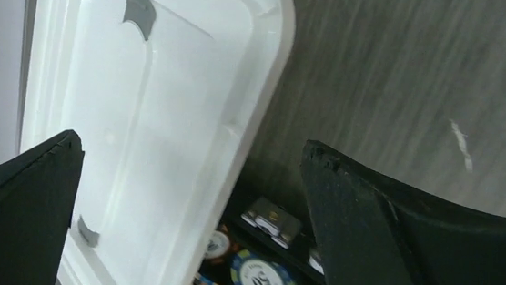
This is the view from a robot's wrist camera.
- To look directly at the lid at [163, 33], should a person facing the camera head-on turn right or left?
1. left 2. right
- 2
- Would the lid appear on the right or left if this photo were shown unmirrored?
1. right 2. left
- 2
